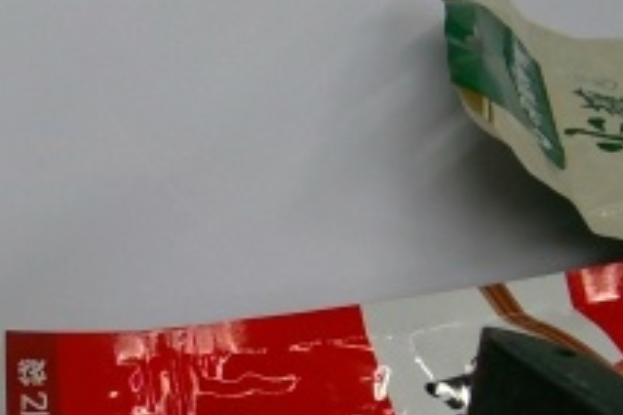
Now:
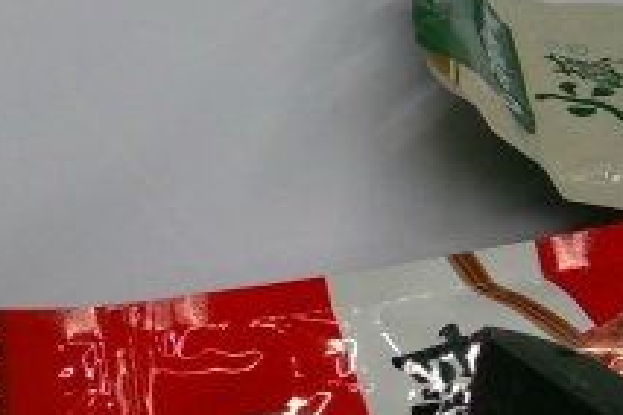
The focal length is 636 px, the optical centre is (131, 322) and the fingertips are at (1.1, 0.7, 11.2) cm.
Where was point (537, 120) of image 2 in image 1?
[567, 155]
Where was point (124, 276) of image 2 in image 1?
[164, 300]
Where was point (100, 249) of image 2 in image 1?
[142, 274]
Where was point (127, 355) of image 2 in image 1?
[171, 377]
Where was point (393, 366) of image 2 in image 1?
[426, 392]
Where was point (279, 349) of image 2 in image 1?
[316, 374]
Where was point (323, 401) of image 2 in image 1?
out of view
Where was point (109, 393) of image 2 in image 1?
[154, 414]
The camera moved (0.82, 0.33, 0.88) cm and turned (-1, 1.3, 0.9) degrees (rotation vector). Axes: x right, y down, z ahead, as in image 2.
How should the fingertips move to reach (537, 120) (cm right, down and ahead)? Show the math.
Match in image 1: (567, 155)
Lens distortion: small
Without the rotation = (567, 155) rotated by (1, -1.3, -0.9) degrees = (545, 139)
Disparity in y = 139 - 120 = 19 px
Pixels from centre = 139 - 322 = -183 px
Depth = (focal length * move down - pixels from centre * move ahead) / disparity = (636 * 0.33 - (-183) * 0.88) / 19 = (209.88 - (-161.04)) / 19 = 370.92 / 19 = 19.5 cm
Right of the camera: about 12.6 cm
Down from the camera: about -6.3 cm
From the fingertips = (right, down, depth) - fingertips = (12.6, -6.3, 19.5) - (1.1, 0.7, 11.2) = (11.5, -7.0, 8.3) cm
Between the fingers? no
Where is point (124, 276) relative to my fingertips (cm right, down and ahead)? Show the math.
Match in image 1: (164, 300)
Lens distortion: small
Without the rotation = (164, 300) rotated by (1, -1.3, -0.9) degrees = (149, 289)
Disparity in x = 149 - 124 = 25 px
Pixels from centre = 149 - 131 = 18 px
Depth = (focal length * move right - pixels from centre * move ahead) / disparity = (636 * 0.82 - 18 * 0.88) / 25 = (521.52 - 15.84) / 25 = 505.68 / 25 = 20.2 cm
Right of the camera = (x - centre x) * depth / focal length = (124 - 131) * 20.2 / 636 = -0.2 cm
Down from the camera = (y - centre y) * depth / focal length = (276 - 322) * 20.2 / 636 = -1.5 cm
From the fingertips = (right, down, depth) - fingertips = (-0.2, -1.5, 20.2) - (1.1, 0.7, 11.2) = (-1.3, -2.2, 9.0) cm
Between the fingers? no
